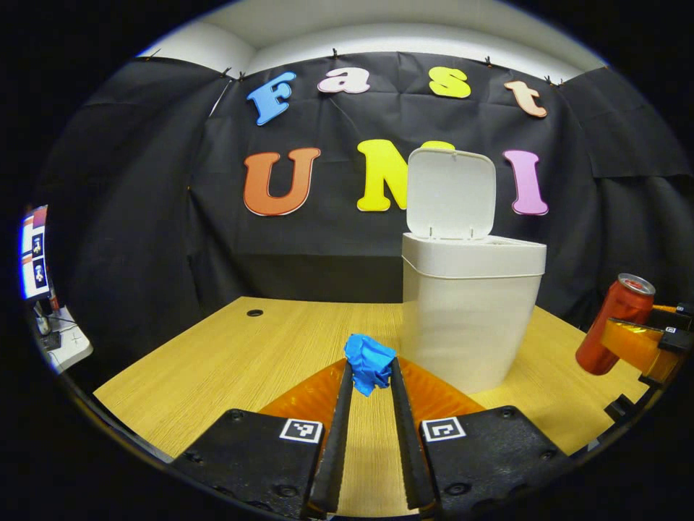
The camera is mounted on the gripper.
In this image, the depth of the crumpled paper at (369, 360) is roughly 128 millimetres.
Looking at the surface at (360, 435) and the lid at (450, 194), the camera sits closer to the surface at (360, 435).
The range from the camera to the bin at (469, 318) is 235 millimetres.
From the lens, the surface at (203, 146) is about 712 millimetres away.
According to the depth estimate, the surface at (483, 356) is 244 millimetres from the camera.
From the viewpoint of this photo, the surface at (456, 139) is 657 millimetres away.
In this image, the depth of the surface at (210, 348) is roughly 408 millimetres.
